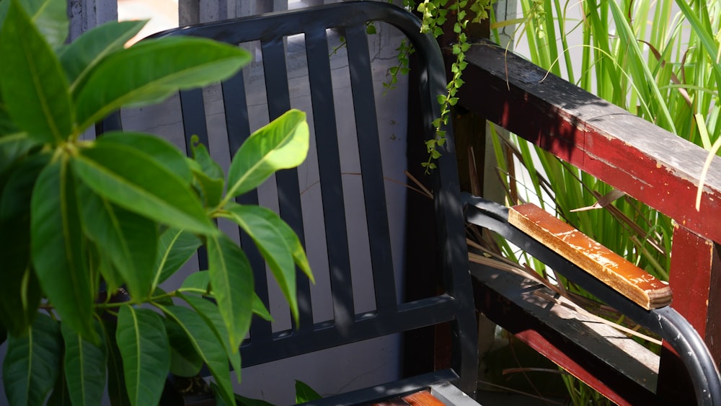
further back: the large green leaf seen at (60, 247) or the weathered wooden plank seen at (590, 257): the weathered wooden plank
gripper opening for the large green leaf seen at (60, 247): 0.04 meters
size winner the large green leaf seen at (60, 247) or the vertical chair slat seen at (329, 172): the vertical chair slat
depth to the vertical chair slat seen at (329, 172): 1.66 meters
